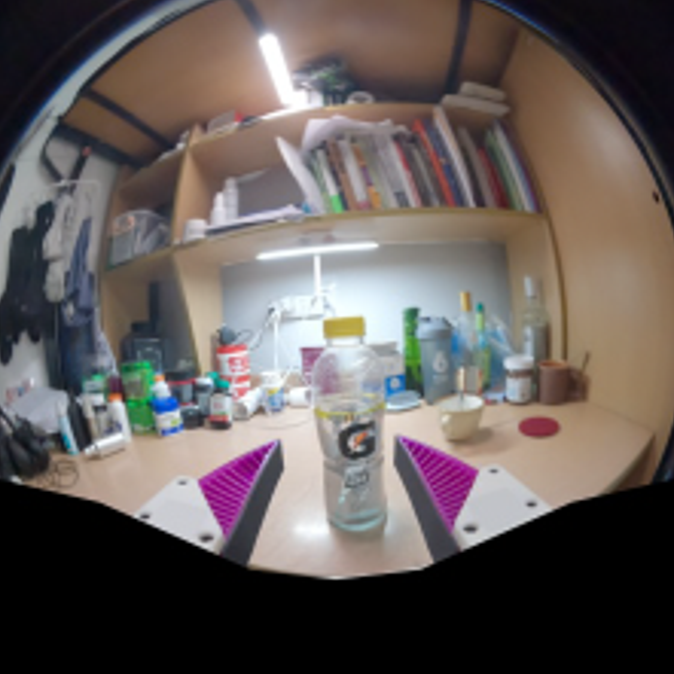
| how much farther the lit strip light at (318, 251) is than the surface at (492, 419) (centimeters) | 17.0 |
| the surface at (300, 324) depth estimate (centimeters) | 96.6 |
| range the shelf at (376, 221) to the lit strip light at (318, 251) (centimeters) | 16.9 |
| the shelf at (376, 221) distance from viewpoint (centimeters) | 57.5 |
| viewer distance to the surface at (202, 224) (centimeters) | 59.3 |
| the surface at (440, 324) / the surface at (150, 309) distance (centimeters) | 110.8 |
